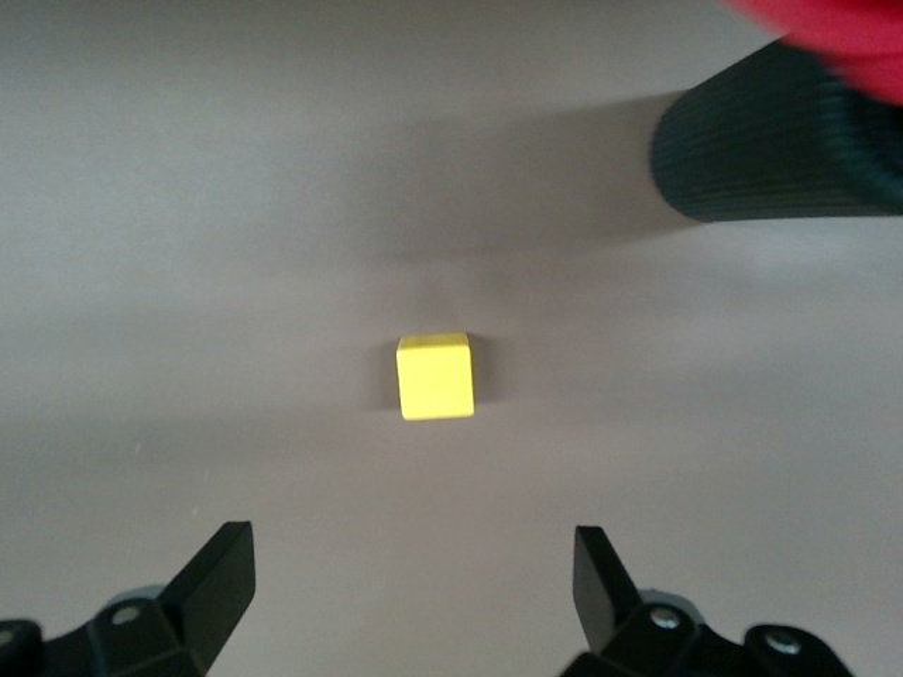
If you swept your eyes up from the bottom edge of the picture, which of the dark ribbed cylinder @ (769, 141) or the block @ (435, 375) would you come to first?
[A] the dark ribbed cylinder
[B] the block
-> [B]
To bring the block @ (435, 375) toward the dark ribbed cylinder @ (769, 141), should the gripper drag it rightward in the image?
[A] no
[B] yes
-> [B]
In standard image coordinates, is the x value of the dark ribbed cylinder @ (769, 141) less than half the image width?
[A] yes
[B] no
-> [B]
